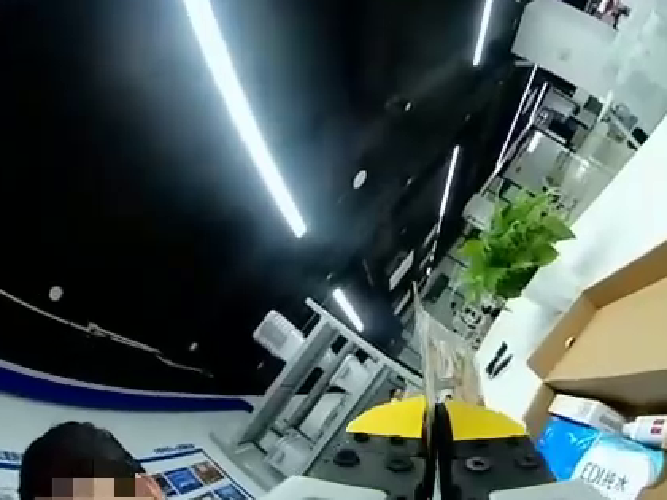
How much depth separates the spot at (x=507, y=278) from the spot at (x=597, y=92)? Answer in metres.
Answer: Looks like 2.66m.
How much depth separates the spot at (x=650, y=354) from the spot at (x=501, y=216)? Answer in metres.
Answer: Looks like 0.61m.
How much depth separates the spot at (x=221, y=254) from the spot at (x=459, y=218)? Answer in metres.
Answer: Looks like 2.59m.
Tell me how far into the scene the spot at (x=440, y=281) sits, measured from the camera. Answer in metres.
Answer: 5.16m or so.
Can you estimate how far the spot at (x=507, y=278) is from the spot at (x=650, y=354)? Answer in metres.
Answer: Best guess: 0.60m.
